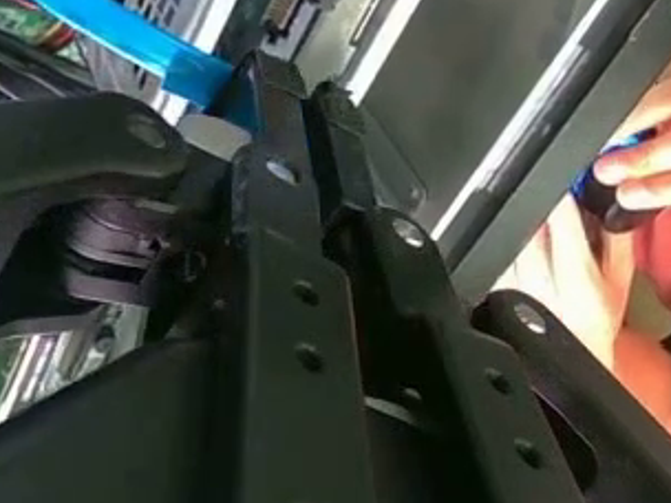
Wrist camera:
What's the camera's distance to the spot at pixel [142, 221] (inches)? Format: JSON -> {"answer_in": 4.5}
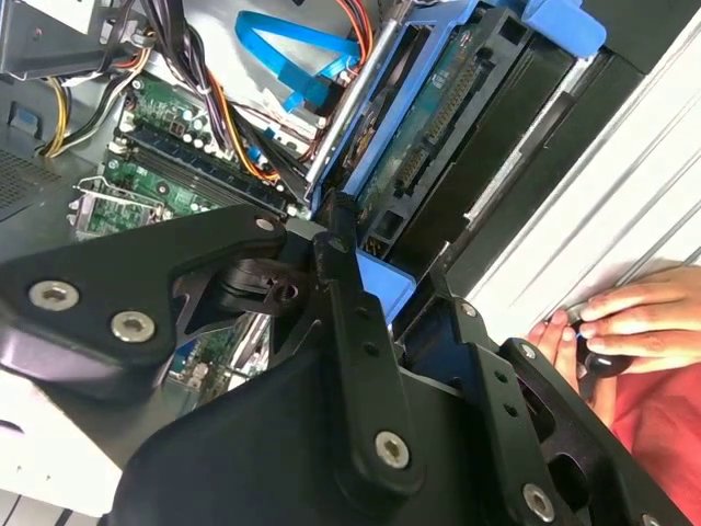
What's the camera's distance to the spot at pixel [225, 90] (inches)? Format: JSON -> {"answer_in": 13.9}
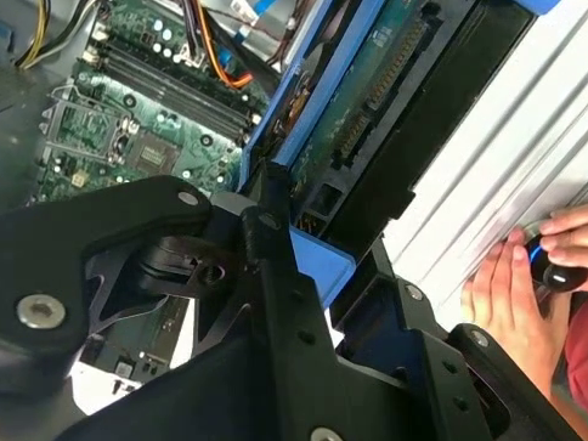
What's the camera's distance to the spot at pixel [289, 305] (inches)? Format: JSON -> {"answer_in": 3.5}
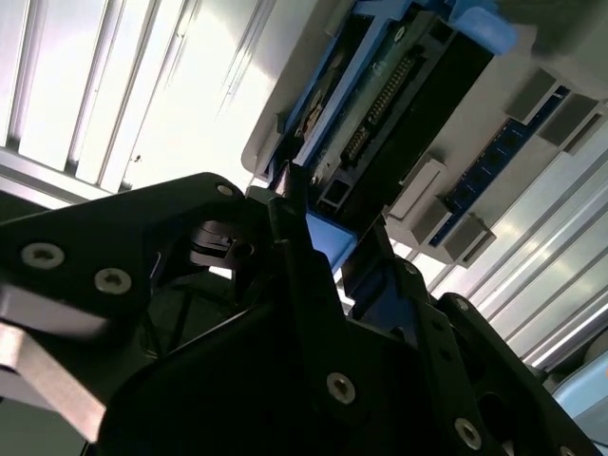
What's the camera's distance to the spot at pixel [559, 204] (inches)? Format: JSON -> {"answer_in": 12.4}
